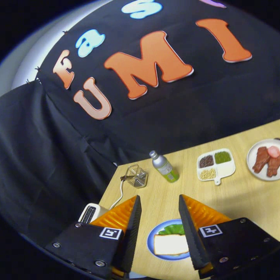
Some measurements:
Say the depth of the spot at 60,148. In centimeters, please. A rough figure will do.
96 cm.
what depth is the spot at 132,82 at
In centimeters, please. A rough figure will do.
54 cm.
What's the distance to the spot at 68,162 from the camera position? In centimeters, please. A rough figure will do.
97 cm.
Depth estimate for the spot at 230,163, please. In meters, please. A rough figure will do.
0.41 m.
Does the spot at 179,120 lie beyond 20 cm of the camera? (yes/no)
Yes.
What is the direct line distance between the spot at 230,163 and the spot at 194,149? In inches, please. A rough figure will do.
10 in.
